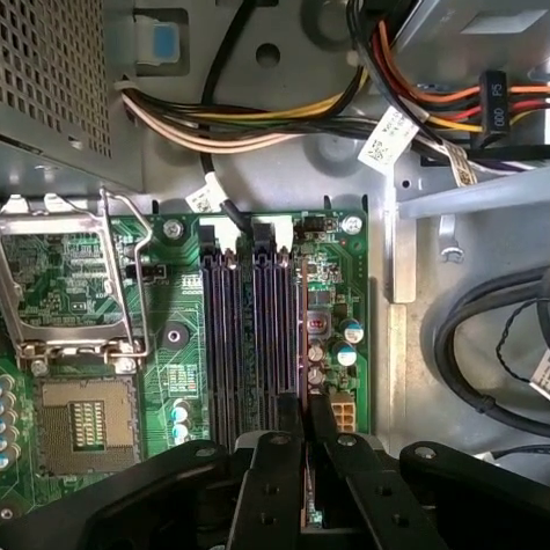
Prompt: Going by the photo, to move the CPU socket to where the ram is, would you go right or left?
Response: Right.

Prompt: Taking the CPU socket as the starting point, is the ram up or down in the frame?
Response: Up.

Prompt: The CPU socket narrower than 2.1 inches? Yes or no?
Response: Yes.

